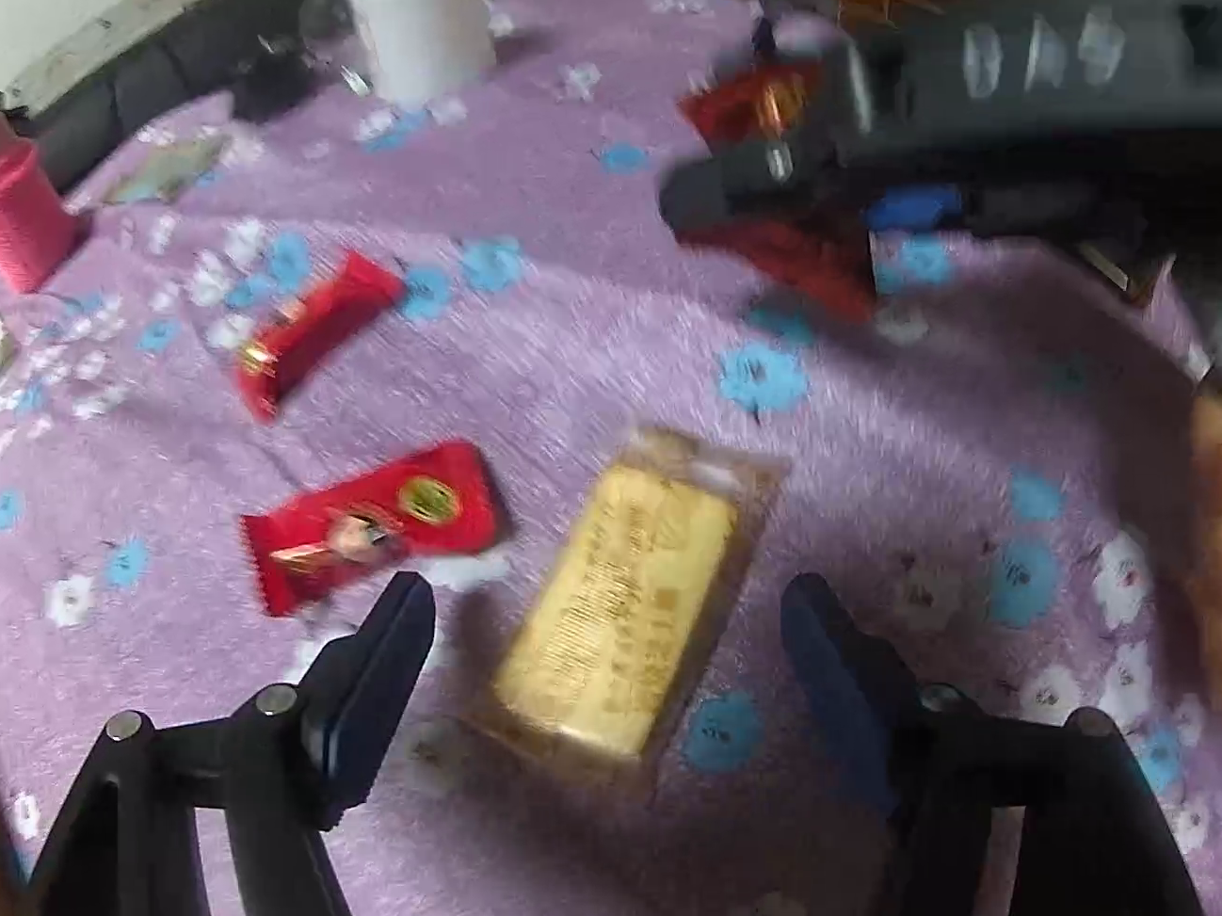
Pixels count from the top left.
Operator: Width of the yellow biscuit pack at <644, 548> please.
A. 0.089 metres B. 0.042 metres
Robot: B
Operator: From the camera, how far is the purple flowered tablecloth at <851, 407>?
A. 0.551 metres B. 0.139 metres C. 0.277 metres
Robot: B
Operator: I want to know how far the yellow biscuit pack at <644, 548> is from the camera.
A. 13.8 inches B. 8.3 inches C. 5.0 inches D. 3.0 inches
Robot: C
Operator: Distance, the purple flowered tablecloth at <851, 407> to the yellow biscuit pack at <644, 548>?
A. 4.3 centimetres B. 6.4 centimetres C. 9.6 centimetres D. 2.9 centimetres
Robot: B
